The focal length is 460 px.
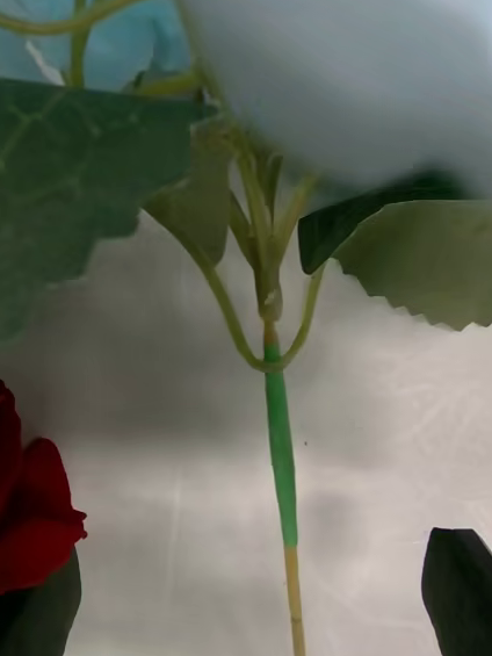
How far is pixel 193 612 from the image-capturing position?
13.2cm

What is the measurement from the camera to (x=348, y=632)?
0.440ft

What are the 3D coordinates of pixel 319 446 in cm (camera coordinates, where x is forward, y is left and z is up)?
(12.2, -2.0, -3.1)

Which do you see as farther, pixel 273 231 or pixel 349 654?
pixel 349 654

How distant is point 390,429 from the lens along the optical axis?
0.12 meters

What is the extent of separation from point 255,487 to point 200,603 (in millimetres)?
40

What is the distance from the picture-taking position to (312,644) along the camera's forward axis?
13.5 centimetres

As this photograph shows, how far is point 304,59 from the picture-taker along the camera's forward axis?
0.320 feet

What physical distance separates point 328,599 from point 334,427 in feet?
0.17

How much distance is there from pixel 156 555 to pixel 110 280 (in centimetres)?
7.7

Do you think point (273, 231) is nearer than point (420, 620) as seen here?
Yes

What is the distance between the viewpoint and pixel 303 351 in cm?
11.7

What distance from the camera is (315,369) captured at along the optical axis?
4.63 inches

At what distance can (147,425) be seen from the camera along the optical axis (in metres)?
0.12

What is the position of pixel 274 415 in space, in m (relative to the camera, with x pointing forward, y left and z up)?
(0.120, -0.007, -0.023)

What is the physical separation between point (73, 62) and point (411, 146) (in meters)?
0.08

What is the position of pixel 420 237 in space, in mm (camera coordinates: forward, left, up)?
(110, -42, 22)

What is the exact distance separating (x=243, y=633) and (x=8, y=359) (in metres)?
0.10

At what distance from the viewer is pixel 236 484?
12.4 centimetres
